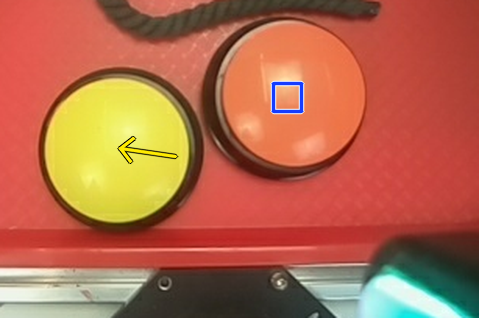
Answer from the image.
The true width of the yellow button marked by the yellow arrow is 3 inches.
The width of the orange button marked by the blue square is 3 inches.
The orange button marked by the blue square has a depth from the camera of 10 inches.
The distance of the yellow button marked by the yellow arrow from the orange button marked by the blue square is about 3 inches.
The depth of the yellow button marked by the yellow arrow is 10 inches.
